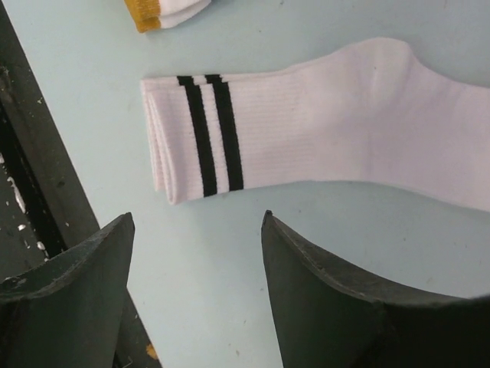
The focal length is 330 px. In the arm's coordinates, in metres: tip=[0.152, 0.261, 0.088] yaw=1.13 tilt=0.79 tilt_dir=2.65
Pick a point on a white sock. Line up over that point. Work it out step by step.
White sock: pixel (356, 116)
Spot straight below the gripper: (192, 198)
Offset right in the picture ≈ 0.109 m
Offset up in the picture ≈ 0.055 m
Picture right, in the arm's axes = (cos(yaw), sin(yaw)) = (cos(1.13), sin(1.13)) = (0.427, 0.904)
Picture up, in the arm's axes = (-sin(yaw), cos(yaw)) = (-0.904, 0.427)
Move = offset right × picture right + offset up × picture up = 0.109 × (0.427, 0.904) + 0.055 × (-0.904, 0.427) = (-0.003, 0.122) m
Target = tip + move = (0.152, 0.261) + (-0.003, 0.122) = (0.149, 0.383) m
Distance to move = √((-0.003)² + 0.122²) = 0.122 m
Already lined up (within 0.02 m)? 0.122 ≥ 0.02, so no
